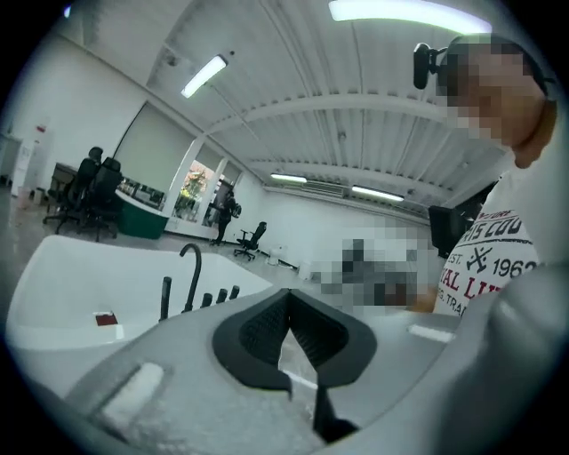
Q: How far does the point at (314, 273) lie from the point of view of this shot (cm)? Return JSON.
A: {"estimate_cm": 415.2}
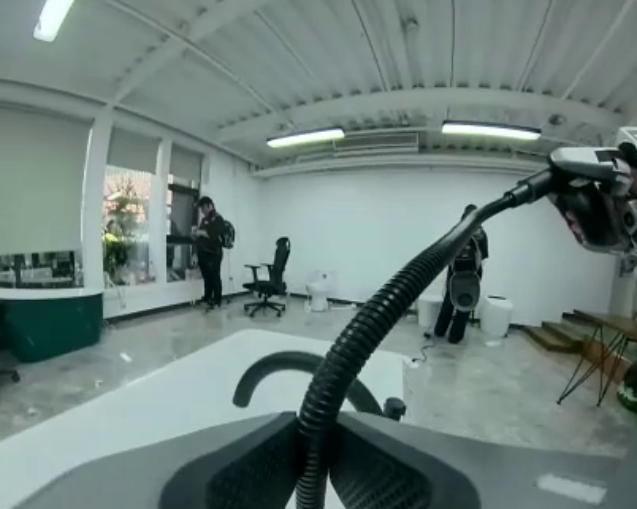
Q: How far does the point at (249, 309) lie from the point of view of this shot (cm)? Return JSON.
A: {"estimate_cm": 367.8}
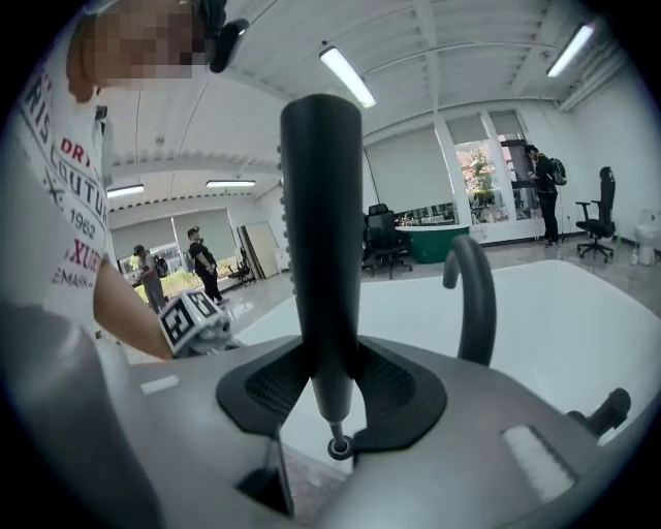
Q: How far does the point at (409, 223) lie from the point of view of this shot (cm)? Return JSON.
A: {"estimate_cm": 315.7}
